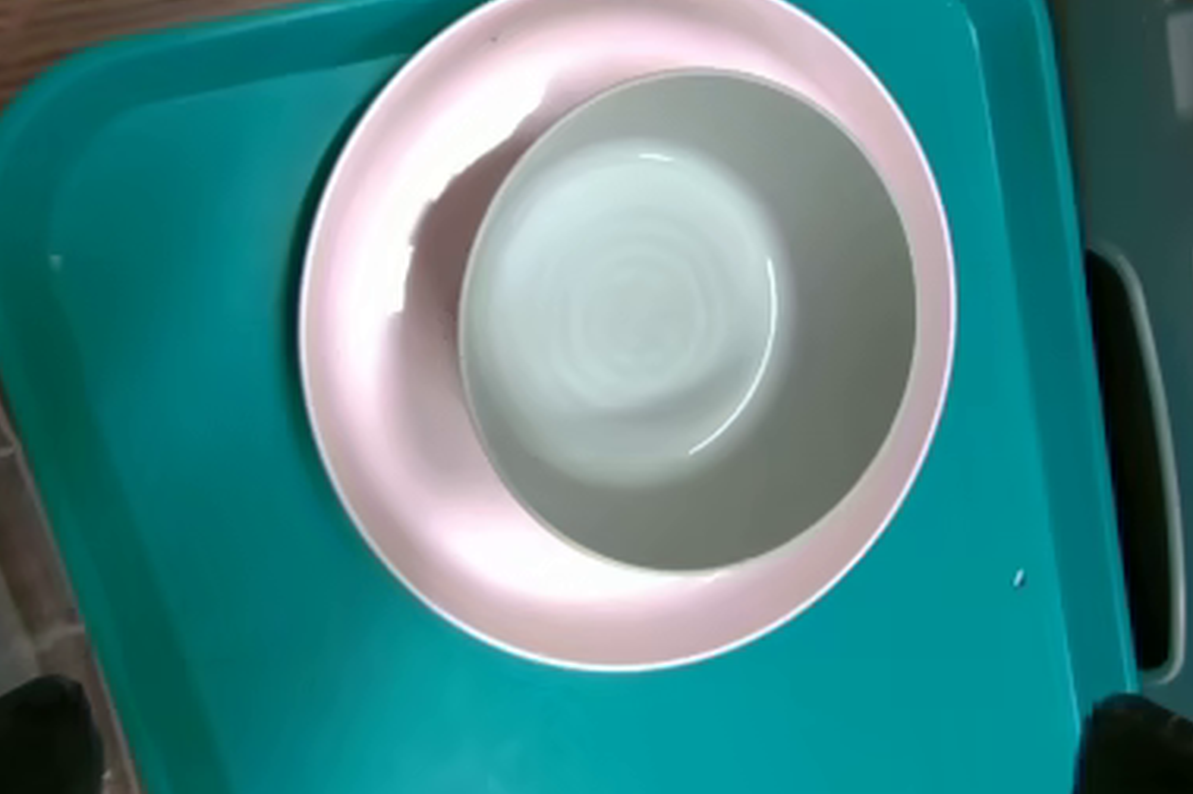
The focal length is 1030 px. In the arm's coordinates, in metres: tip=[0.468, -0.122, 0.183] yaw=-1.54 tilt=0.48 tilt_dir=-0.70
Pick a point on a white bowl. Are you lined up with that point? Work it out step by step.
White bowl: at (690, 288)
Spot straight below the gripper: (359, 434)
Gap right in the picture ≈ 0.094 m
Gap up in the picture ≈ 0.036 m
Picture right, in the arm's axes = (cos(yaw), sin(yaw)) = (cos(-1.54), sin(-1.54)) = (0.031, -1.000)
Picture up, in the arm's axes = (-sin(yaw), cos(yaw)) = (1.000, 0.031)
Move = gap right × picture right + gap up × picture up = 0.094 × (0.031, -1.000) + 0.036 × (1.000, 0.031) = (0.039, -0.093) m
New position = tip + move = (0.468, -0.122) + (0.039, -0.093) = (0.507, -0.215) m
Length of the move = √(0.039² + (-0.093)²) = 0.101 m
Lined up (within 0.02 m)? 0.101 ≥ 0.02, so no
